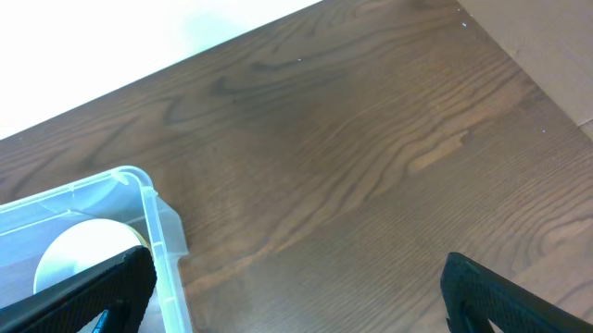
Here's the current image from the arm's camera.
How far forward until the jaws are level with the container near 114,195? 0.206 meters
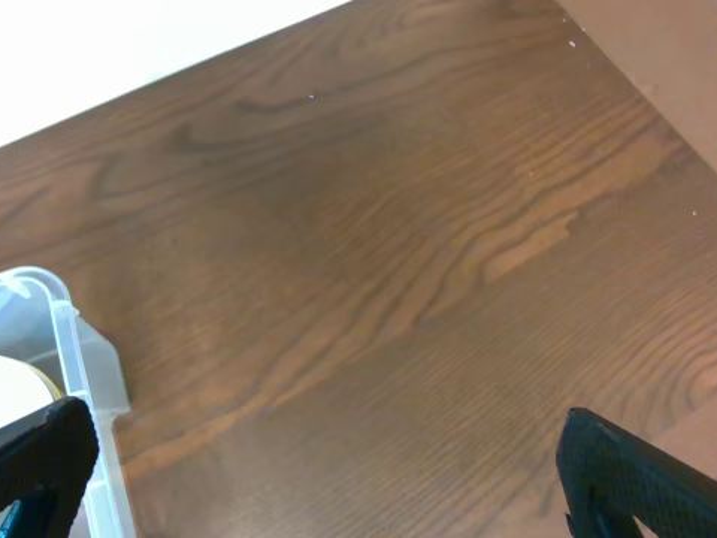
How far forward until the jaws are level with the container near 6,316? 0.199 meters
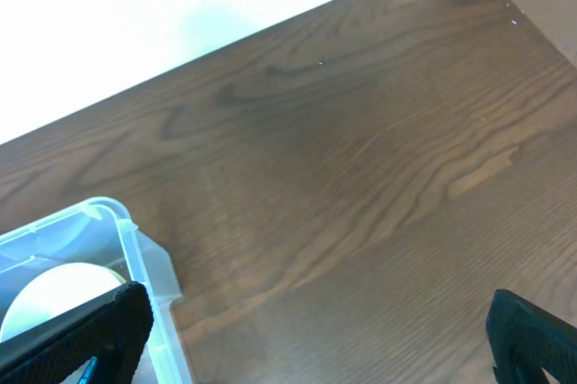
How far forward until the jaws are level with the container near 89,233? 0.205 meters
